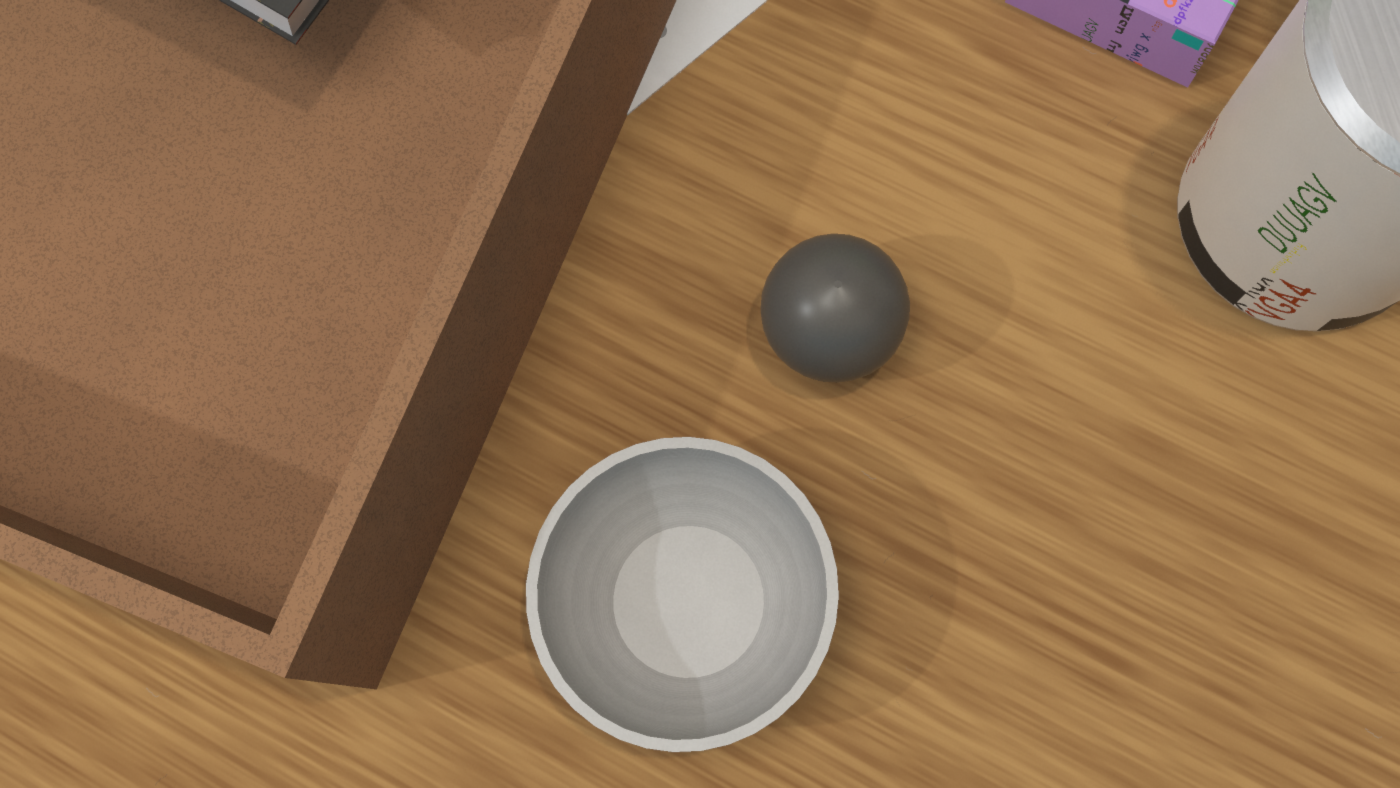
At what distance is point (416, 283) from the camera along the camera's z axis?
41.7 cm

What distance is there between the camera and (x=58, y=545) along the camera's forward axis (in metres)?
0.334

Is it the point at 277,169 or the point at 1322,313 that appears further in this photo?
the point at 277,169

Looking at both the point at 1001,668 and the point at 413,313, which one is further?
the point at 413,313

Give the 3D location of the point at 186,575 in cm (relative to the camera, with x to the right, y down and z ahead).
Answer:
(-15.2, 5.4, 39.8)

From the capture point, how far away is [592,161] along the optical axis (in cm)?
41.1

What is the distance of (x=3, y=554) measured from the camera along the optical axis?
1.076 feet

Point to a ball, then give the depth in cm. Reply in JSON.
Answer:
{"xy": [835, 308], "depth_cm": 36.6}

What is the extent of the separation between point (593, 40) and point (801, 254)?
0.270 ft

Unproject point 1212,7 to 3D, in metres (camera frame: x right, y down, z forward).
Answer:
(0.151, -0.114, 0.396)

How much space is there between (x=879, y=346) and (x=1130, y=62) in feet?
0.445

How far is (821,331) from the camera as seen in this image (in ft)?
1.209

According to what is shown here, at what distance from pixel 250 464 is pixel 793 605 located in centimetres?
16.8

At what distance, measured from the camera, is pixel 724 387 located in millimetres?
406

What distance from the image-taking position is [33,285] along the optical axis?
0.424m

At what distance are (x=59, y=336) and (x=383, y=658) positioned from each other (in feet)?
0.484

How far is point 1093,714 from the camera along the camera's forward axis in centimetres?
37.6
